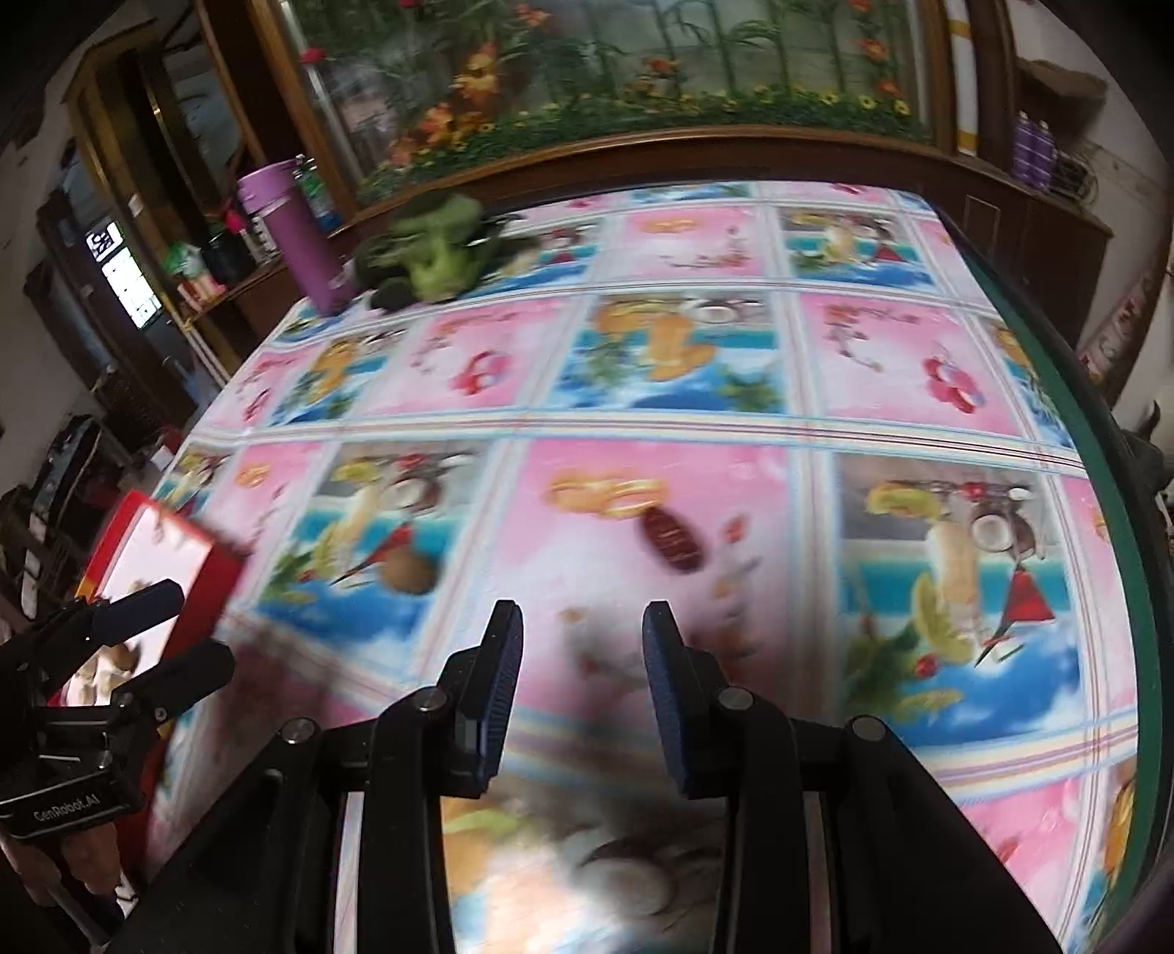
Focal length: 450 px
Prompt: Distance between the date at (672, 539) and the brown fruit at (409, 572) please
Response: 117 mm

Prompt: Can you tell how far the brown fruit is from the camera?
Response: 194 mm

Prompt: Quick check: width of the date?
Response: 18 mm

